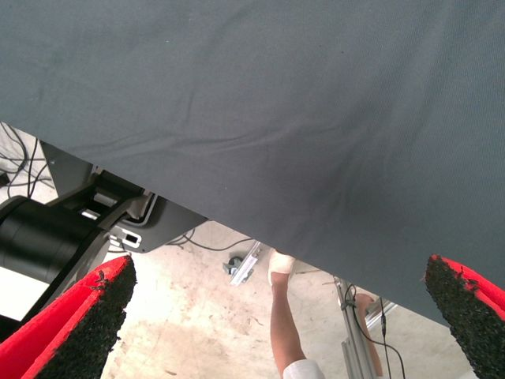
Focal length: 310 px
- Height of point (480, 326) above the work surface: 202 mm
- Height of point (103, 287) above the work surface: 198 mm
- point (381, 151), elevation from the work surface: 0 mm
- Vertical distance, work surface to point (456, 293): 192 mm
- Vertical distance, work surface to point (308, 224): 0 mm
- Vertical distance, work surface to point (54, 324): 210 mm
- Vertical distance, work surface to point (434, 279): 182 mm
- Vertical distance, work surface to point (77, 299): 202 mm
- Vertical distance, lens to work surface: 253 mm
